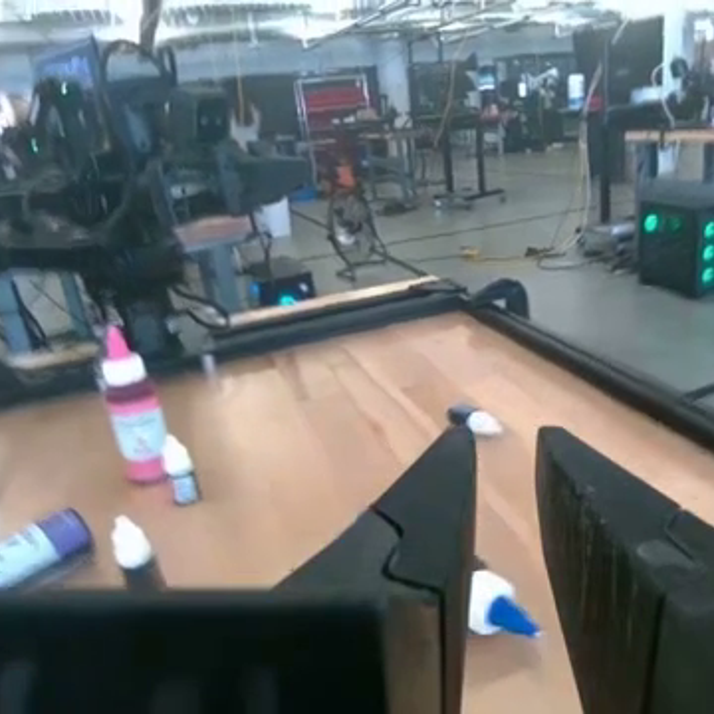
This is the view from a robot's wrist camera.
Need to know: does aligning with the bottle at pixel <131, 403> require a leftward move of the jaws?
Yep
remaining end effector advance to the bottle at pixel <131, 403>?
Roughly 0.333 metres
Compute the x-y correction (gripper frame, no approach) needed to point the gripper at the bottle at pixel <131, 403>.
0.244 metres left and 0.141 metres down
